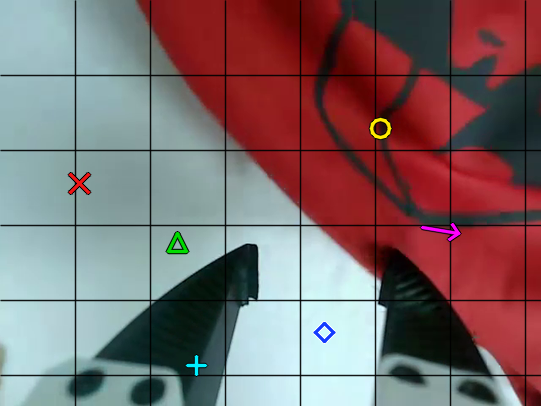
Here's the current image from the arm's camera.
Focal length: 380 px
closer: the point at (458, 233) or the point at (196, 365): point at (196, 365)
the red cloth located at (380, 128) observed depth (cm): 14.0
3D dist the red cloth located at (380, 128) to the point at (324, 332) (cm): 9.0
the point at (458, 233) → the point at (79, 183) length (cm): 14.9
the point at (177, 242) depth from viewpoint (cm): 15.0
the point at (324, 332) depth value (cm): 16.6
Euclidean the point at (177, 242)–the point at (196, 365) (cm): 7.6
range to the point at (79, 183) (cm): 14.2
